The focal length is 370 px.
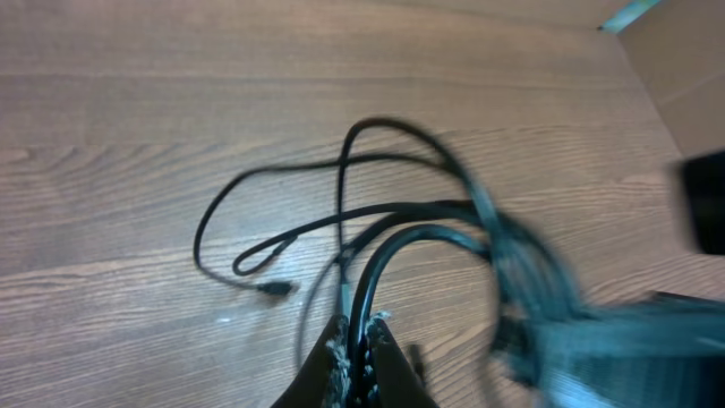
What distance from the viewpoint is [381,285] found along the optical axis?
44.5 cm

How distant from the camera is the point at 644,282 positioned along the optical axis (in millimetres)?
622

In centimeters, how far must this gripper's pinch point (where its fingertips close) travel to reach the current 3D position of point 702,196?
14.9

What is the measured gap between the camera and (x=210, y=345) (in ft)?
1.174

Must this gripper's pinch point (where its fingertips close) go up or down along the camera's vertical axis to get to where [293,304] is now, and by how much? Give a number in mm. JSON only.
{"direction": "down", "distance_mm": 75}

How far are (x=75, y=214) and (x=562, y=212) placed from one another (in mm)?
661

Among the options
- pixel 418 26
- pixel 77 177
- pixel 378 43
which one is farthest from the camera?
pixel 418 26

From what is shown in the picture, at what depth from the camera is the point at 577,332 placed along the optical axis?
4.56 inches

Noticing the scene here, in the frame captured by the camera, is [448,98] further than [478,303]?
Yes

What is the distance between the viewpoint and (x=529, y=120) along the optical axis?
661mm

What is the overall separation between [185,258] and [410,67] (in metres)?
0.439

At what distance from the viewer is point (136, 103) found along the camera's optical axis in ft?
1.357

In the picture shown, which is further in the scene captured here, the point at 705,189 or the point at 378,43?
the point at 378,43

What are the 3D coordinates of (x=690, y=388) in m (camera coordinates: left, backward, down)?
(-0.098, -0.110, 0.055)

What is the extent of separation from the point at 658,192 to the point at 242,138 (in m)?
0.796

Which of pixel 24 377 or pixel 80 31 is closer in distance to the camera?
pixel 24 377

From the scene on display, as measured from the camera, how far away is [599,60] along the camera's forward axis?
832 mm

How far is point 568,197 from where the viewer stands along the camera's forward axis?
0.627 m

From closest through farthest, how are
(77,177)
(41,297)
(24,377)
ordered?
(24,377), (41,297), (77,177)

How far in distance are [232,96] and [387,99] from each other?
0.731 feet

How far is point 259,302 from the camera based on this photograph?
388mm

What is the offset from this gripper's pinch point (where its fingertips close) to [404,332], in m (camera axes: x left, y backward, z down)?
(-0.050, -0.340, 0.118)

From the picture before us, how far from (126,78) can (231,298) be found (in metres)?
0.280

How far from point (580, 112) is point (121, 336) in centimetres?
82.4

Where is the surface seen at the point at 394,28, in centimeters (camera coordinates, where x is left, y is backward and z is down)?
(-5.2, -61.5, -29.5)

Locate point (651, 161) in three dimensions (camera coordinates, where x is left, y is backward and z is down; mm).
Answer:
(-605, -765, -91)

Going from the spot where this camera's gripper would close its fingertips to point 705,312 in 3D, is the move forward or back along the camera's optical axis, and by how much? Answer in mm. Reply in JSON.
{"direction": "forward", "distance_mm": 19}
